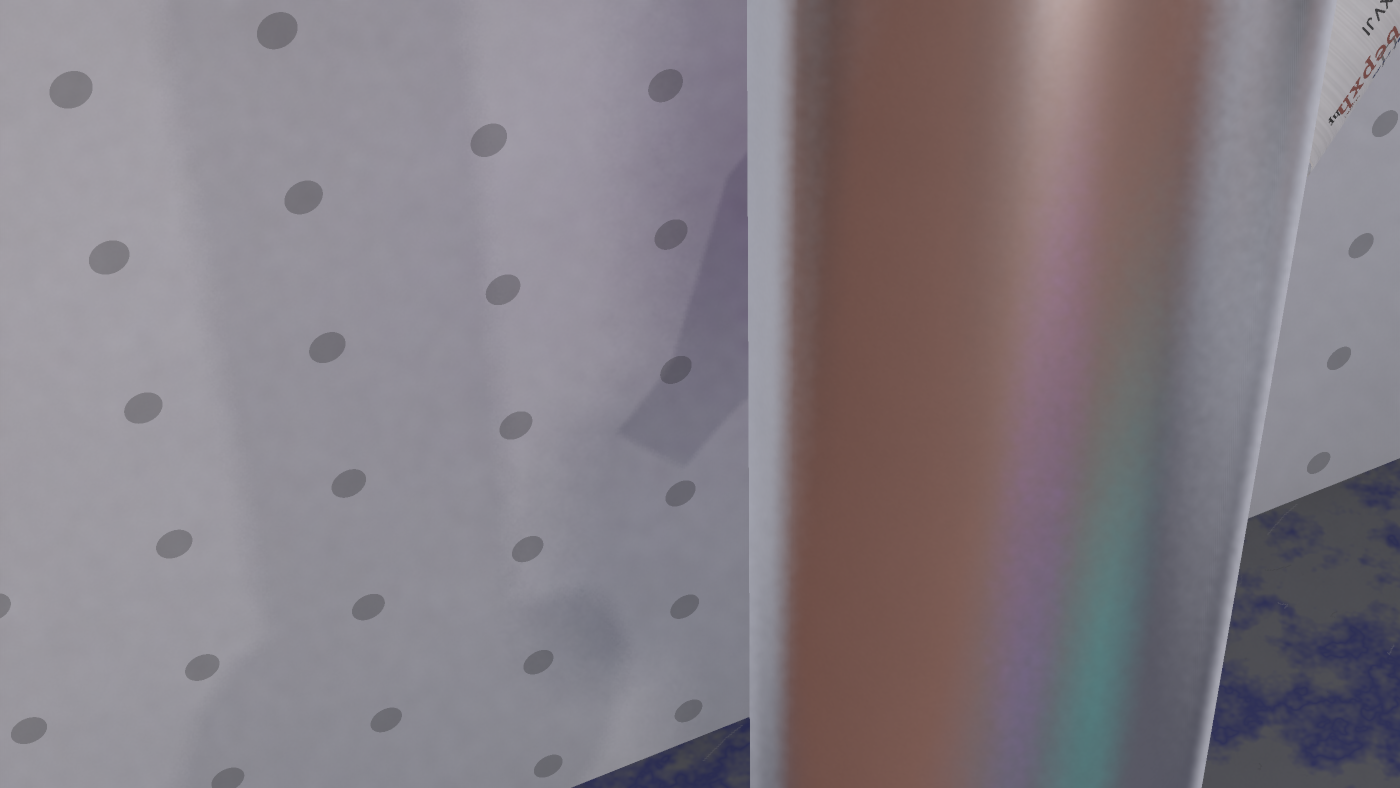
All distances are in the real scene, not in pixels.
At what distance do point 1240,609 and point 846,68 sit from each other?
67.6 centimetres

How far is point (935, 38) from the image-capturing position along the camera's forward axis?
272 millimetres

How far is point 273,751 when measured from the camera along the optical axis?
0.794 m

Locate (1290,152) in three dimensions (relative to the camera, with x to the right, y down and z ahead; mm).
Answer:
(68, -28, 298)

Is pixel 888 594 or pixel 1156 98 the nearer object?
pixel 1156 98

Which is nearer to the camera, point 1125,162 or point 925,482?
point 1125,162

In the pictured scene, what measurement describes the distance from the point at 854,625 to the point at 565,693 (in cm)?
51.3

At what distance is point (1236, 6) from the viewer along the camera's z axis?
0.272 metres

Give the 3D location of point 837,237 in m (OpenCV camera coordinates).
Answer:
(0.016, -0.018, 0.299)

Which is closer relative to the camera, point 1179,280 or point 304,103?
point 1179,280

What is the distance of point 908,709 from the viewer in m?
0.341

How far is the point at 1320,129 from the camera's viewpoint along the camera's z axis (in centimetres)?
64.8

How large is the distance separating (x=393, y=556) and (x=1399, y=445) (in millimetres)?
411

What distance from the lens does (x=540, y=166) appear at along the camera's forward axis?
0.699 meters

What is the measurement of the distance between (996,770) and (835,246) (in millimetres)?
84

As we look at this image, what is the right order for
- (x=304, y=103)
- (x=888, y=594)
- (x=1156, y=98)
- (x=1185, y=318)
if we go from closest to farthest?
(x=1156, y=98) < (x=1185, y=318) < (x=888, y=594) < (x=304, y=103)

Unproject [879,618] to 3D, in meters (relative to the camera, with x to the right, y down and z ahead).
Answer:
(0.023, 0.029, 0.332)

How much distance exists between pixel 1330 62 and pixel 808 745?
0.336 meters

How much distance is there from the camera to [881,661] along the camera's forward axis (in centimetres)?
33.7

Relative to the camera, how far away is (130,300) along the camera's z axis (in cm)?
66.4

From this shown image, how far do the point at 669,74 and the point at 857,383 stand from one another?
399 millimetres

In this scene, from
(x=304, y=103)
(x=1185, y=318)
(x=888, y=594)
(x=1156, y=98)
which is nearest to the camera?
(x=1156, y=98)

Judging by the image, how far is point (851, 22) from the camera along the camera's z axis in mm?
278
